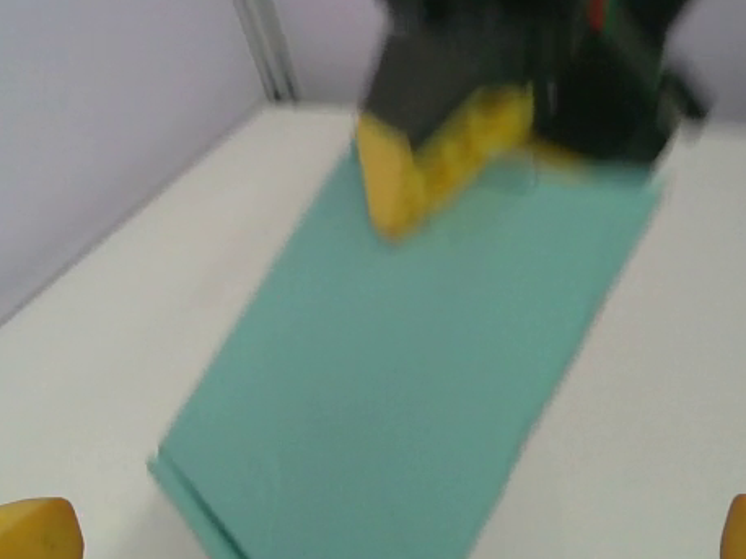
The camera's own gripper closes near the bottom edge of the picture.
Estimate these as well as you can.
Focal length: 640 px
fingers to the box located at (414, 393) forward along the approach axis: 3.2 inches
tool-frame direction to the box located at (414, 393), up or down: down
